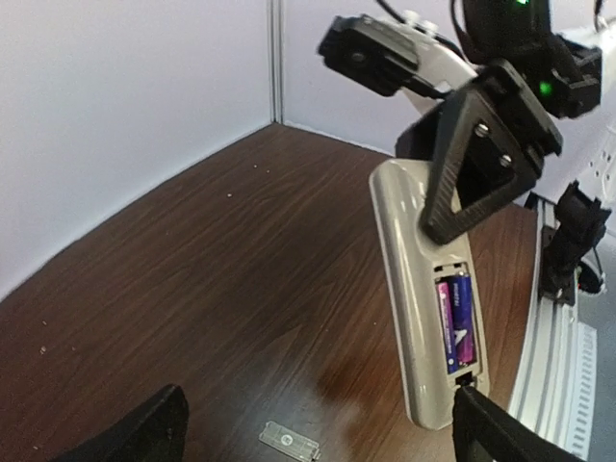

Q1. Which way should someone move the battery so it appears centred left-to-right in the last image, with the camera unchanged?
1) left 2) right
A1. 1

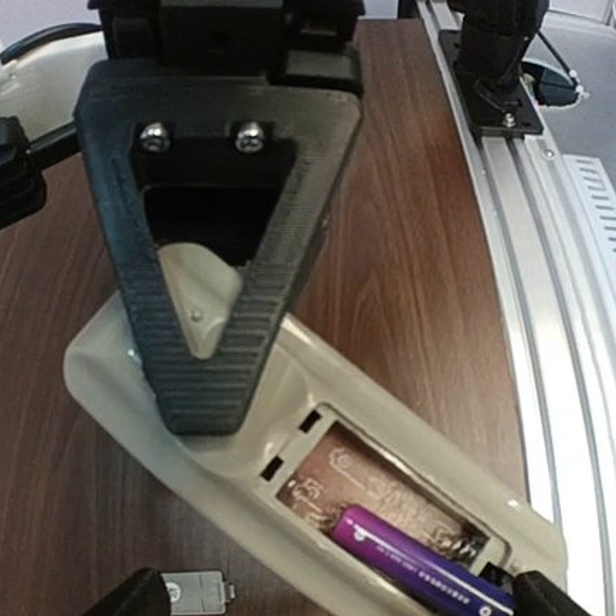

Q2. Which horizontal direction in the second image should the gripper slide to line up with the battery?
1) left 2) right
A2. 2

